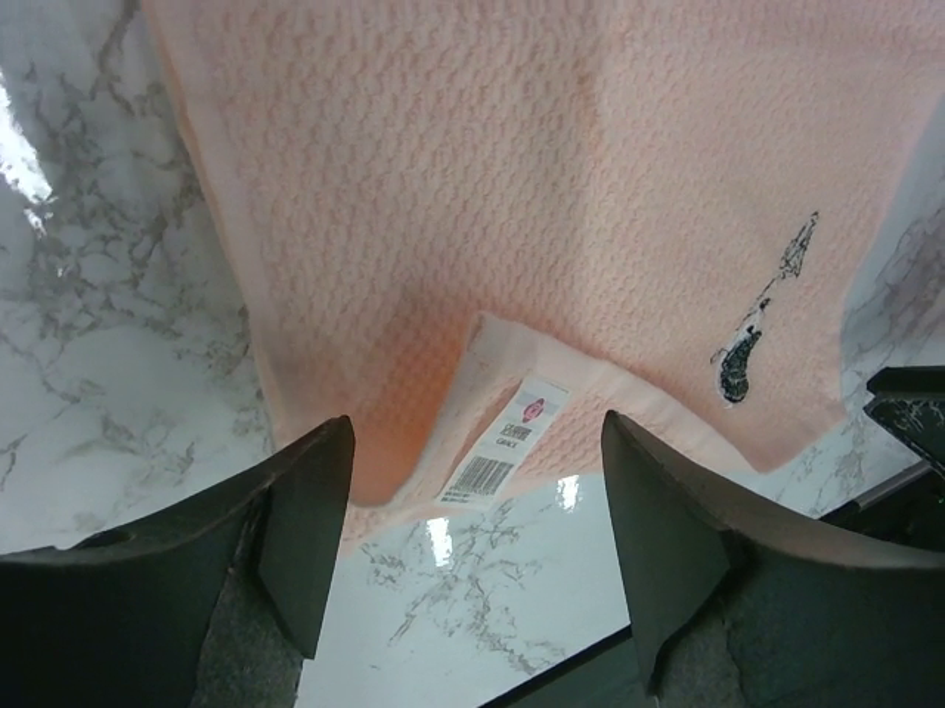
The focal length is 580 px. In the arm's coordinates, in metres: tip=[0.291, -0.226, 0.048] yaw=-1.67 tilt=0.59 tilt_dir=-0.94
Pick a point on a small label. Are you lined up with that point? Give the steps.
Small label: pixel (536, 404)
Going straight down, the gripper lands at: (454, 404)
Error right in the image ≈ 0.029 m
Error up in the image ≈ -0.011 m
Image right, in the arm's axes = (cos(yaw), sin(yaw)) = (cos(-1.67), sin(-1.67)) = (-0.099, -0.995)
Image up, in the arm's axes = (-sin(yaw), cos(yaw)) = (0.995, -0.099)
Move = error right × image right + error up × image up = 0.029 × (-0.099, -0.995) + (-0.011) × (0.995, -0.099) = (-0.014, -0.028) m
New position = tip + move = (0.291, -0.226) + (-0.014, -0.028) = (0.277, -0.254) m
Distance to move = √((-0.014)² + (-0.028)²) = 0.031 m
Lined up (within 0.02 m)? 0.031 ≥ 0.02, so no
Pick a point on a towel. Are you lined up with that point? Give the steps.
Towel: pixel (622, 202)
Going straight down, the gripper lands at: (454, 404)
Error right in the image ≈ 0.068 m
Error up in the image ≈ 0.043 m
Image right, in the arm's axes = (cos(yaw), sin(yaw)) = (cos(-1.67), sin(-1.67)) = (-0.099, -0.995)
Image up, in the arm's axes = (-sin(yaw), cos(yaw)) = (0.995, -0.099)
Move = error right × image right + error up × image up = 0.068 × (-0.099, -0.995) + 0.043 × (0.995, -0.099) = (0.036, -0.072) m
New position = tip + move = (0.291, -0.226) + (0.036, -0.072) = (0.327, -0.298) m
Distance to move = √(0.036² + (-0.072)²) = 0.080 m
Lined up (within 0.02 m)? 0.080 ≥ 0.02, so no
